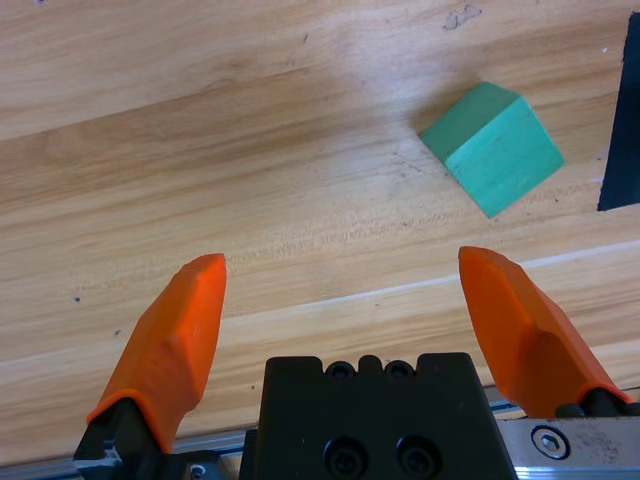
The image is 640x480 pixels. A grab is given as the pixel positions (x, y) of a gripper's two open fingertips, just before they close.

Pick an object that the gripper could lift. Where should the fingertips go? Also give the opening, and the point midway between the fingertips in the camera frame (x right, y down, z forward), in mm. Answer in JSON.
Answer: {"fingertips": [[428, 184], [534, 96]], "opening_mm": 63, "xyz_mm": [80, -50, 196]}

